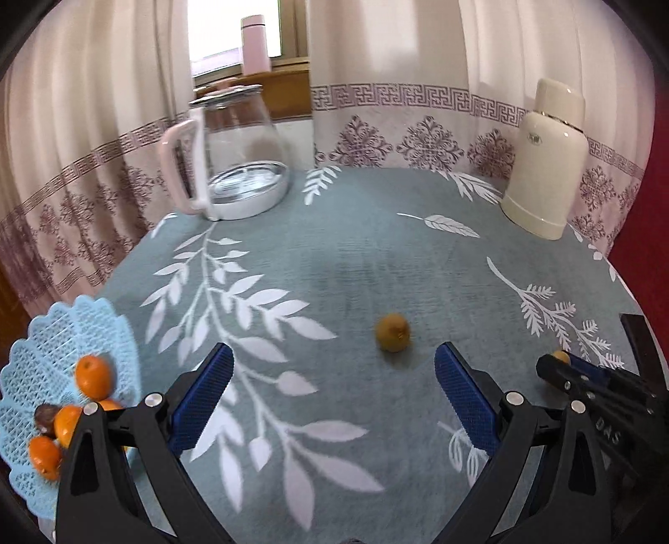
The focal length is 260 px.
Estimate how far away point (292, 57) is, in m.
0.477
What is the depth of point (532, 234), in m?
0.300
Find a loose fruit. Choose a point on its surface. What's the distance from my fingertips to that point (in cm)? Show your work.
Where the fingertips would meet: pixel (331, 341), depth ≈ 13.1 cm
Loose fruit: pixel (392, 332), depth ≈ 17.6 cm
Ahead = object depth − fingertip depth = 17.6 − 13.1 = 4.5 cm
Right of the fingertips ≈ 4.3 cm
Down from the fingertips ≈ 0.6 cm
Total distance = √(ahead² + right² + down²) = √(4.5² + 4.3² + 0.6²) = 6.3 cm
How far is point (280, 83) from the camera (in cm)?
42.6
